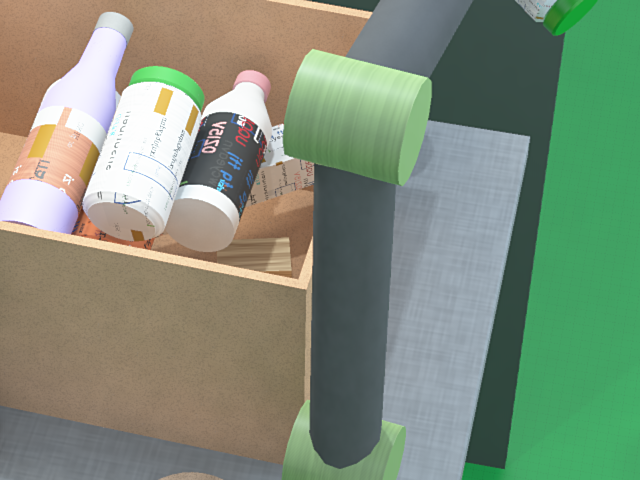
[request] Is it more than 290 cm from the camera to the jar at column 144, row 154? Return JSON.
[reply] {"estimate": false}
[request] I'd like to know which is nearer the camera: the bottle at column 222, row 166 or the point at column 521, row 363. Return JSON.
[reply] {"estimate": "bottle at column 222, row 166"}
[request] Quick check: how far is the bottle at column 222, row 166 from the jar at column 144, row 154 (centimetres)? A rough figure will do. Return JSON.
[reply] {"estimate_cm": 8}
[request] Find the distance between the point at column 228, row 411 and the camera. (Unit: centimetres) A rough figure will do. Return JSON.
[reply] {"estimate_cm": 168}
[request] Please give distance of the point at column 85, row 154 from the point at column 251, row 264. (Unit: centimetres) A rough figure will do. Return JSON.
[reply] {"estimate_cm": 20}
